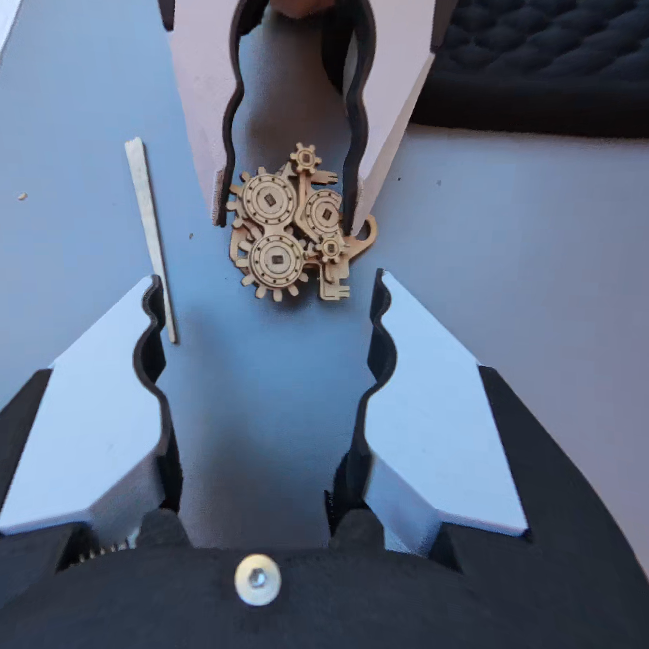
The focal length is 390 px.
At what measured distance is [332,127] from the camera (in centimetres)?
18.3

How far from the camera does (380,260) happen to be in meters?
0.170

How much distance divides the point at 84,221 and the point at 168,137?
0.189 feet

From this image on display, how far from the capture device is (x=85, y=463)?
0.212 feet

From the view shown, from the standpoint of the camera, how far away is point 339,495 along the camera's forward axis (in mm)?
149

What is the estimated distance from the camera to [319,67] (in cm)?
19.0

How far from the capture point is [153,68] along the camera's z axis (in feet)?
0.616

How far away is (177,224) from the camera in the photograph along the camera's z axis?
17.0 centimetres

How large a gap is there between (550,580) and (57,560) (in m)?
0.069

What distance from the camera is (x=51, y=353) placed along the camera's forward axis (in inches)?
6.07

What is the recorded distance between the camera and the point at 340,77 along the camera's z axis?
0.181 meters

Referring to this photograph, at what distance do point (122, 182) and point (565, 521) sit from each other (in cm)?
19.7

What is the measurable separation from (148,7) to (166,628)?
0.271 meters

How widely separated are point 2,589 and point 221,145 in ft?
0.415

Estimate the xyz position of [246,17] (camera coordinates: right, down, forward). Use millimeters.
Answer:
(-26, -101, 122)

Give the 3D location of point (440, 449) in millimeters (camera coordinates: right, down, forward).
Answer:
(20, 22, 75)

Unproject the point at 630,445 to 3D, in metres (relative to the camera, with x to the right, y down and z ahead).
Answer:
(0.107, 0.043, 0.159)
